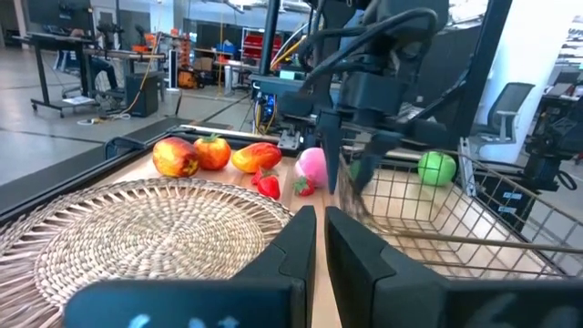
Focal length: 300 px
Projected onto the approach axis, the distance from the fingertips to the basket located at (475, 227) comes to 26.3 cm.
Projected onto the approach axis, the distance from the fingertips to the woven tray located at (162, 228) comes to 19.1 cm.
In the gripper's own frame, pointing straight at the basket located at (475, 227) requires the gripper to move down.
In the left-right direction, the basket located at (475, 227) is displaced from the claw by 24.3 cm to the right.
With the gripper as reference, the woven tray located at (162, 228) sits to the left.
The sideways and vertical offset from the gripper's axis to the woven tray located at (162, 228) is 15.9 cm to the left and 12.1 cm down.
